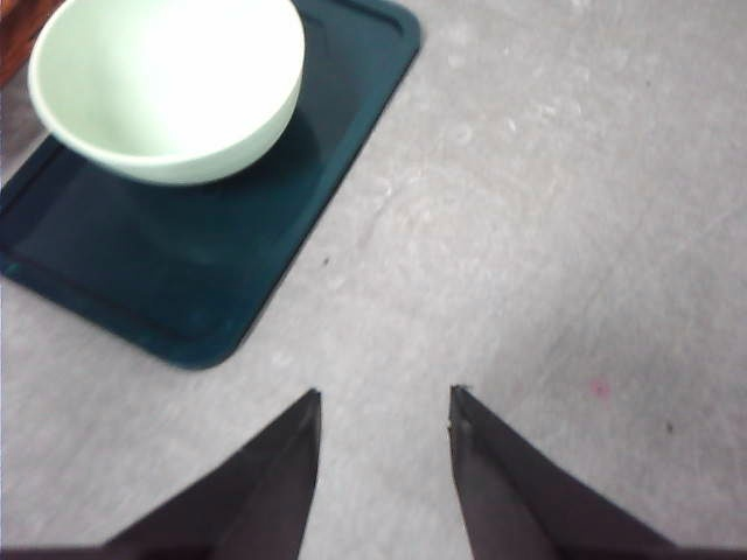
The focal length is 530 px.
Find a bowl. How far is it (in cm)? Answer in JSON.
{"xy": [172, 92], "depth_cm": 31.3}
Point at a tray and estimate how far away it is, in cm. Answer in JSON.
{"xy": [175, 268], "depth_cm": 28.6}
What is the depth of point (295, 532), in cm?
10.0
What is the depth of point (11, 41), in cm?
30.5
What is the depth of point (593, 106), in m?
0.33
